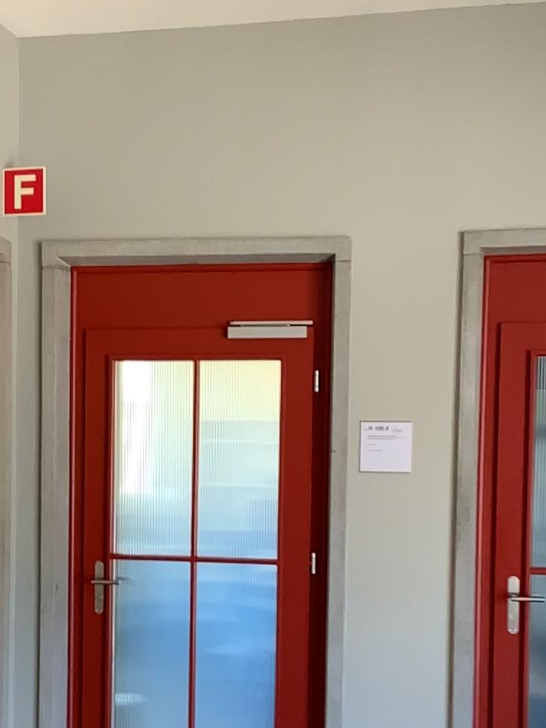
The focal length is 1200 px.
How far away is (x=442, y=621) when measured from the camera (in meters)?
4.91

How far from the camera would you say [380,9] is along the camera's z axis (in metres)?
5.09

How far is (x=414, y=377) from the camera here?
197 inches

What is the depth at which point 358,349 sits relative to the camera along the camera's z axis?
5.05 meters
